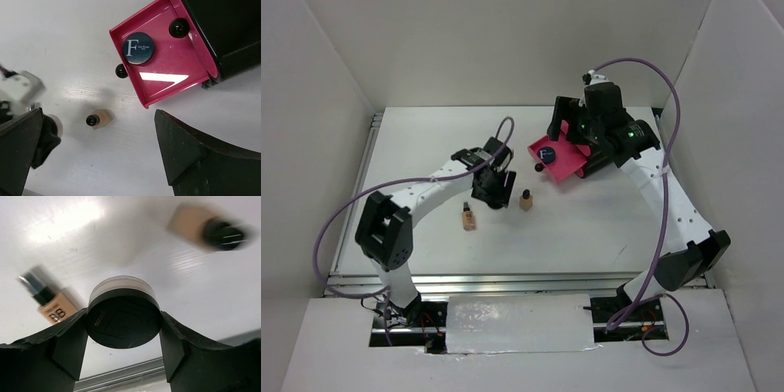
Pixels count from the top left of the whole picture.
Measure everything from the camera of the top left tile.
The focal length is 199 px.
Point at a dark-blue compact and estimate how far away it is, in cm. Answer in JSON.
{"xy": [138, 49], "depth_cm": 38.1}
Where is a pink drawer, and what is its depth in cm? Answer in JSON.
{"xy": [176, 70], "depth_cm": 36.9}
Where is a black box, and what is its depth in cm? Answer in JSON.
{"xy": [227, 14], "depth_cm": 25.3}
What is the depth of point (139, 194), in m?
0.44
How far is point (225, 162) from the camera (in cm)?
6.1
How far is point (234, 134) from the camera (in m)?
0.39
